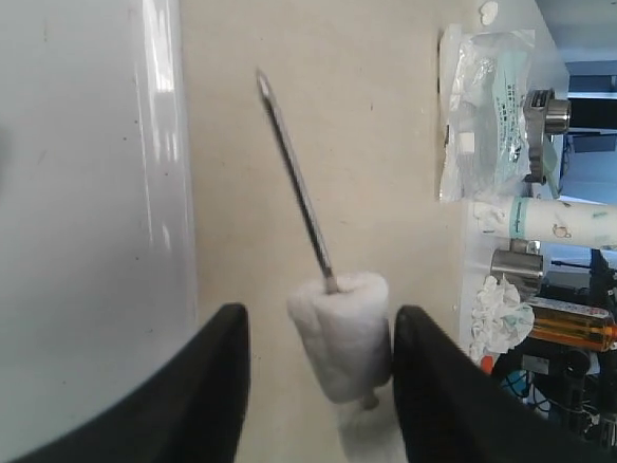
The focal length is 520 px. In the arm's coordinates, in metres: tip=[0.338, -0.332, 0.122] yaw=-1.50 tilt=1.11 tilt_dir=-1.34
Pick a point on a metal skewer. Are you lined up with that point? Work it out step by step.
Metal skewer: pixel (269, 102)
Going straight down, the gripper lands at: (325, 340)
Offset right in the image ≈ 0.165 m, ignoring height (the point only appears left of the landing spot because of the viewpoint)
Offset up in the image ≈ 0.047 m
Image right, in the arm's axes = (cos(yaw), sin(yaw)) = (cos(-1.50), sin(-1.50)) = (0.071, -0.997)
Image up, in the arm's axes = (-sin(yaw), cos(yaw)) = (0.997, 0.071)
Move = offset right · image right + offset up · image up = 0.165 · (0.071, -0.997) + 0.047 · (0.997, 0.071) = (0.059, -0.161) m
New position = tip + move = (0.338, -0.332) + (0.059, -0.161) = (0.397, -0.493) m
Length of the move = √(0.059² + (-0.161)²) = 0.171 m
Lined up (within 0.02 m)? 0.171 ≥ 0.02, so no
